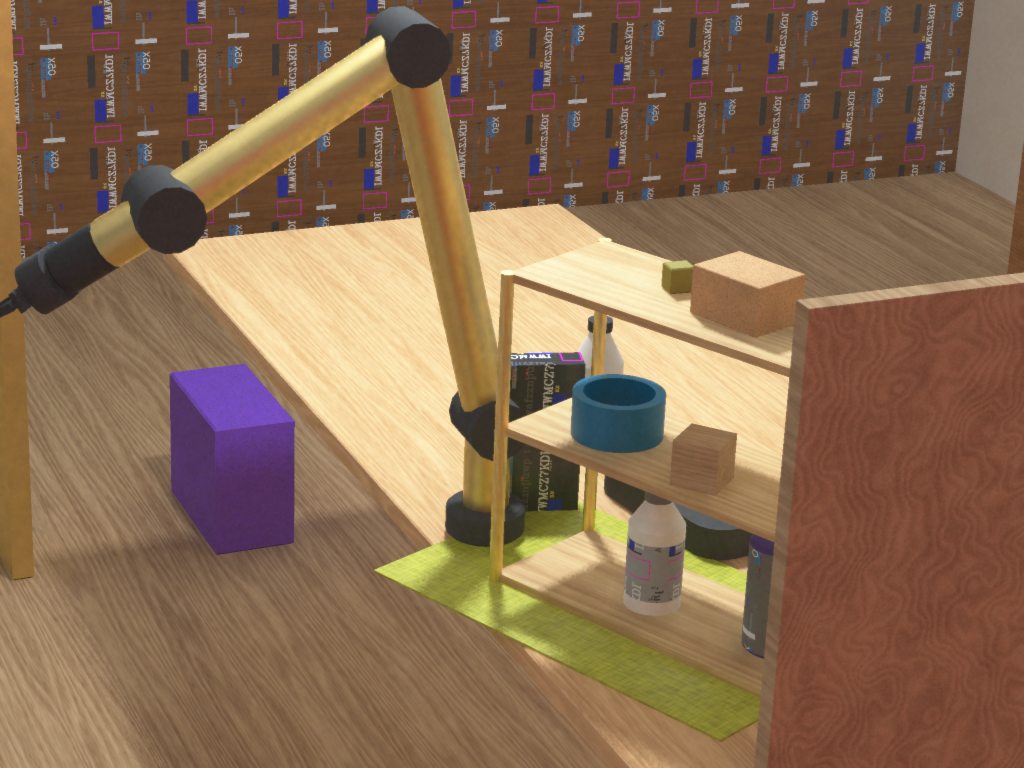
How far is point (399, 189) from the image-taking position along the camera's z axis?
575.5cm

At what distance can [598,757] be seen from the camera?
3.53 metres

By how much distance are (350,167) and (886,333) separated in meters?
3.92

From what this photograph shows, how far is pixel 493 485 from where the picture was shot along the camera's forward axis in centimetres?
252.9

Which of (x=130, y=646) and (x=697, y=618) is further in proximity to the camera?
(x=130, y=646)

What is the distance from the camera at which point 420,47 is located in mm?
2402

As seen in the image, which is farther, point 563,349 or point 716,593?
point 563,349

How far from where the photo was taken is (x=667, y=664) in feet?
7.92

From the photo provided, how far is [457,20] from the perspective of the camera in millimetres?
5651

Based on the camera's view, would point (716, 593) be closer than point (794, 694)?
No

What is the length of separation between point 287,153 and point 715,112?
12.341 feet

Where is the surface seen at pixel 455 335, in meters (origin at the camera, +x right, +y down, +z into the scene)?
(-0.061, -0.052, 2.562)

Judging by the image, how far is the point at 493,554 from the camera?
2.56 metres

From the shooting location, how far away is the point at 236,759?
3.49m

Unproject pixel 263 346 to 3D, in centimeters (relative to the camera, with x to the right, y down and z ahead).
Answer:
(-33.1, -5.0, 318.5)

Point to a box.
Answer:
(746, 293)

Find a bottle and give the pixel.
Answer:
(654, 558)

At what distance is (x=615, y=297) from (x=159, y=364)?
2633mm

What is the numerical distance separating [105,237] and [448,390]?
2.748 feet
